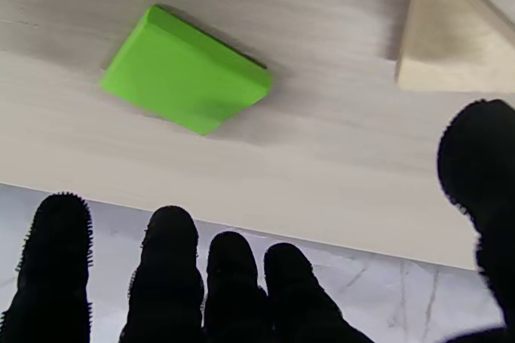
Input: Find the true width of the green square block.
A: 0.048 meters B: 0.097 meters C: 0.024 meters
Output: A
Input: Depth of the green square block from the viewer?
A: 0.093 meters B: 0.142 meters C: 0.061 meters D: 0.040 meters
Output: B
